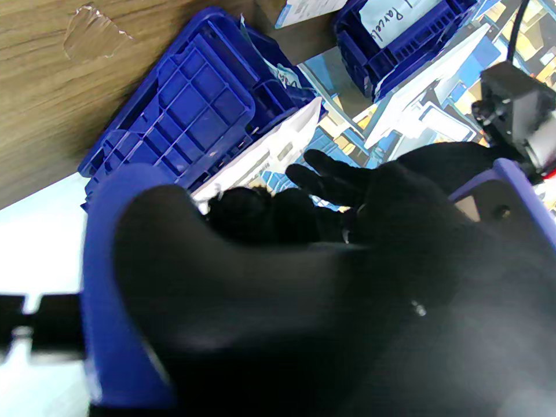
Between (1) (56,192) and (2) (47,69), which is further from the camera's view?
(1) (56,192)

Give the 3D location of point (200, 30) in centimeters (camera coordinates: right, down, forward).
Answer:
(-7.9, -18.2, 32.1)

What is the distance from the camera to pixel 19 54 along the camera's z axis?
25.1 cm

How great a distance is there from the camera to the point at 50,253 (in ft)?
1.527

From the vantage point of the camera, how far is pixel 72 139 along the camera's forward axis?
0.382 meters

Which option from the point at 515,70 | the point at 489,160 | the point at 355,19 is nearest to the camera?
the point at 515,70

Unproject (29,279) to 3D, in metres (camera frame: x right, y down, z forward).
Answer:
(-0.355, 0.101, 0.455)

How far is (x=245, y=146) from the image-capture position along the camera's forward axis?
1.067 ft

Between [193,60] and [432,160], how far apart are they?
0.233 metres

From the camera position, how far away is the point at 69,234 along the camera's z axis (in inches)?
18.79

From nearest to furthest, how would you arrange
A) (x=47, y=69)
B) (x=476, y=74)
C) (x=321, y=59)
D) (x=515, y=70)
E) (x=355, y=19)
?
(x=515, y=70) → (x=47, y=69) → (x=355, y=19) → (x=321, y=59) → (x=476, y=74)

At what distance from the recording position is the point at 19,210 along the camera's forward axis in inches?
17.42

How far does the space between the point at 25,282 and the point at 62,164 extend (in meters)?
0.185

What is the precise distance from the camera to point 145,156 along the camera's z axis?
350 mm

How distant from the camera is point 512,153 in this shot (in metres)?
0.226

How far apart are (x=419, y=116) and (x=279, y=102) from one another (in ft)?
1.976

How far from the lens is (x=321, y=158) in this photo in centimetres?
31.4

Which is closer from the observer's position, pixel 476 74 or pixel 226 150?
pixel 226 150

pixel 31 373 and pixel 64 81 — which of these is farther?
pixel 31 373

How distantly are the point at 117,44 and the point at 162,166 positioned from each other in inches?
4.85

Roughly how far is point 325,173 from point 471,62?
0.879 meters

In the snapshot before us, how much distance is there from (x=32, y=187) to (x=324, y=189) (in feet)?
1.250

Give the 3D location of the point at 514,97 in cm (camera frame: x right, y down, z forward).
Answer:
(14.5, -6.8, 18.8)
